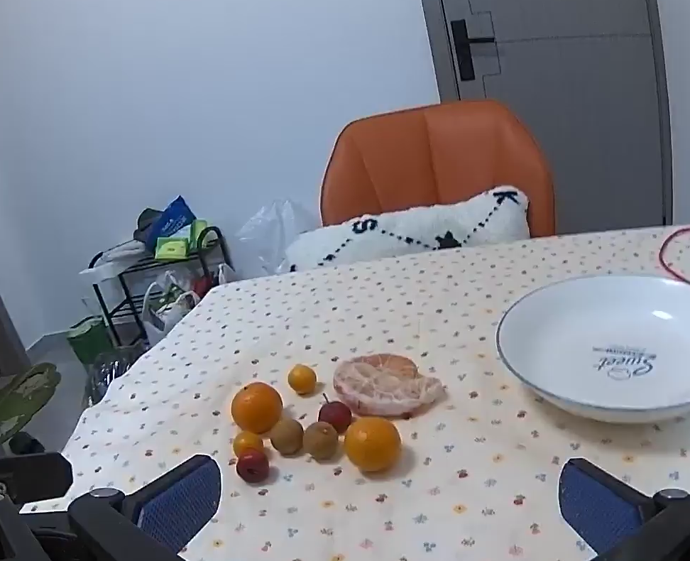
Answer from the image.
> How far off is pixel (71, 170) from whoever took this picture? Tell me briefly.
Estimated at 8 ft.
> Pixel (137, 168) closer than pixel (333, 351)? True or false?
false
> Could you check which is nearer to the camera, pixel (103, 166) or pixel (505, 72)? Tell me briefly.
Looks like pixel (505, 72).
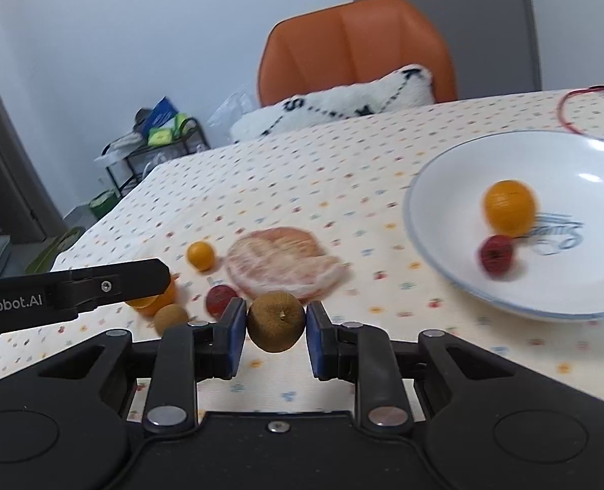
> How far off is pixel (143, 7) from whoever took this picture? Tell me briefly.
Estimated at 5 ft.
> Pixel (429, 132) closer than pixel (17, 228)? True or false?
true
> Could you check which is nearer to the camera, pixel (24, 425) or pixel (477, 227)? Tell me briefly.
Looks like pixel (24, 425).
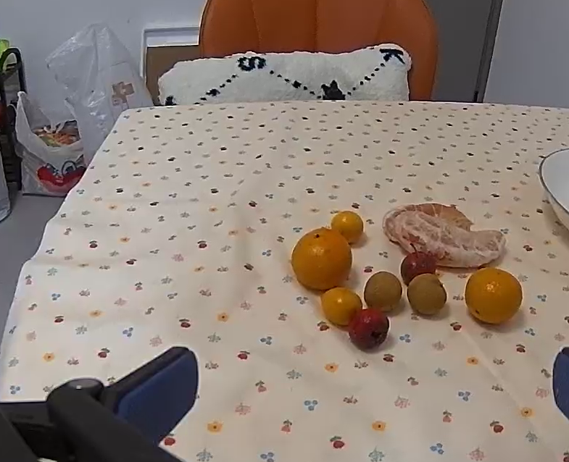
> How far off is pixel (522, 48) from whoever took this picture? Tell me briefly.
Estimated at 6 ft.
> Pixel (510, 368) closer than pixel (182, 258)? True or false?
true
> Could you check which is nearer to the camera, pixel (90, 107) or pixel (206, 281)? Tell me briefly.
Looks like pixel (206, 281).
